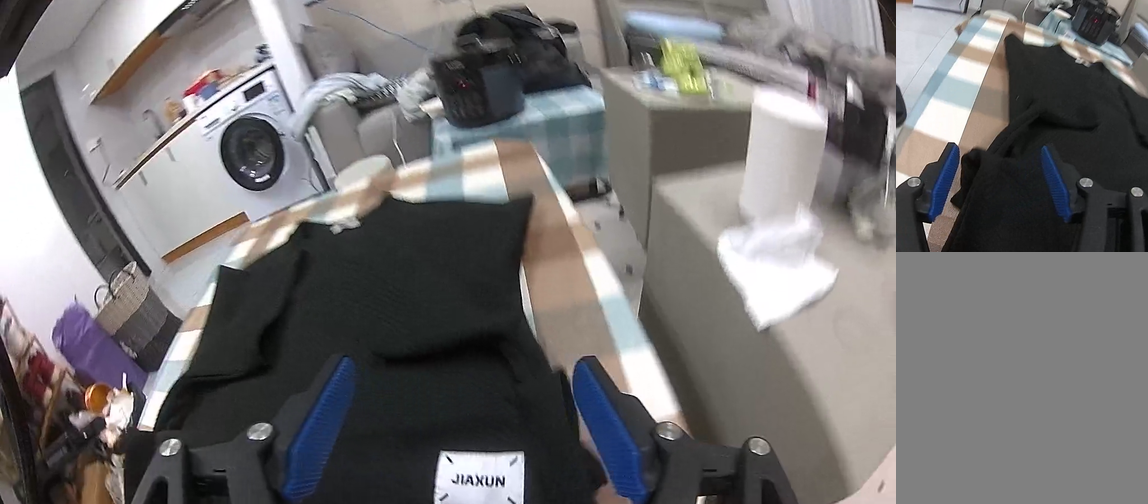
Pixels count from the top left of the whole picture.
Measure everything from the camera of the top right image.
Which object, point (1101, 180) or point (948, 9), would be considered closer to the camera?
point (1101, 180)

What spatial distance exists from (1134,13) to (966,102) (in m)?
2.96

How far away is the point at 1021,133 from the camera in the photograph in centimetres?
26.1

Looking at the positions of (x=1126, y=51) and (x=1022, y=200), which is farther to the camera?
(x=1126, y=51)

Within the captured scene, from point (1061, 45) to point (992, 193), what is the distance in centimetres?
50.7

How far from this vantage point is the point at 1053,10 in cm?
120.9

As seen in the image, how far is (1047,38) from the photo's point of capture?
58.3 centimetres

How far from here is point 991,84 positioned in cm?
34.1

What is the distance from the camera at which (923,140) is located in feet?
0.73

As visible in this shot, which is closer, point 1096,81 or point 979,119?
point 979,119

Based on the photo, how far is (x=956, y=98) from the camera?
0.29 m

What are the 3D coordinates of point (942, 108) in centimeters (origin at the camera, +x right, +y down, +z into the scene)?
(-12.4, -2.5, 26.6)

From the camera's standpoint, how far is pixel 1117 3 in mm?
1977

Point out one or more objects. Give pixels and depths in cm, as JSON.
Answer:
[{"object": "black knit sweater", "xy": [1064, 103], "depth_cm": 34.3}, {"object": "checked table", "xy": [958, 79], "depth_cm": 31.7}]

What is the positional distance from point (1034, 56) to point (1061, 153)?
263mm

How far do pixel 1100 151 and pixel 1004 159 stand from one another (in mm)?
189

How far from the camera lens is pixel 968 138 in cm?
25.3

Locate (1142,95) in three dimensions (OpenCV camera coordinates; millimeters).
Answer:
(458, -95, 572)
